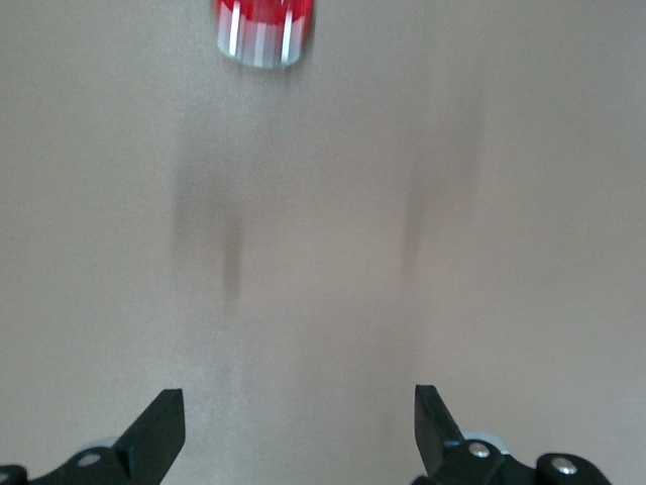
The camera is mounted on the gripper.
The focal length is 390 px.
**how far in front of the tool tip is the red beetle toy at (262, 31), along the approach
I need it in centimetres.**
4.5 centimetres.

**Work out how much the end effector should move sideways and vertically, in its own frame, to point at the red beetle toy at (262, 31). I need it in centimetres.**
2.1 centimetres left; 16.6 centimetres up.

